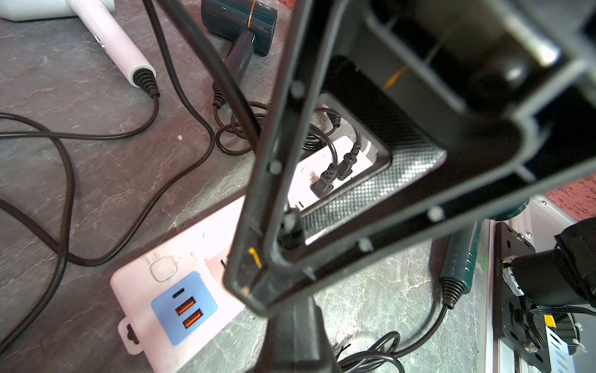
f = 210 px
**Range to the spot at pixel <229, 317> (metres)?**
0.161 metres

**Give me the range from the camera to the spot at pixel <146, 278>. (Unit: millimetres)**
154 millimetres

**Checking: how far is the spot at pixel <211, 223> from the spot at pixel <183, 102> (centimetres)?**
17.9 centimetres

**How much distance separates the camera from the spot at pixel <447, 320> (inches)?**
10.2 inches

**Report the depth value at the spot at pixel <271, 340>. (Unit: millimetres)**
67 millimetres

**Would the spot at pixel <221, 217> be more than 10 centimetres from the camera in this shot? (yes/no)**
yes

